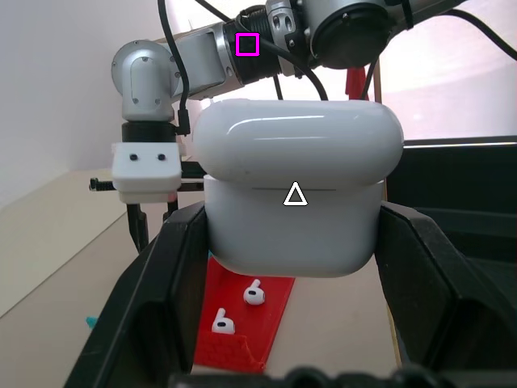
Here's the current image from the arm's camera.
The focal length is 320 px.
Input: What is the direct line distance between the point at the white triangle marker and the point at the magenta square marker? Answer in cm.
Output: 23.3
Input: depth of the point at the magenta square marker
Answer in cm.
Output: 27.5
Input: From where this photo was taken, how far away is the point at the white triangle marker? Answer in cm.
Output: 8.3
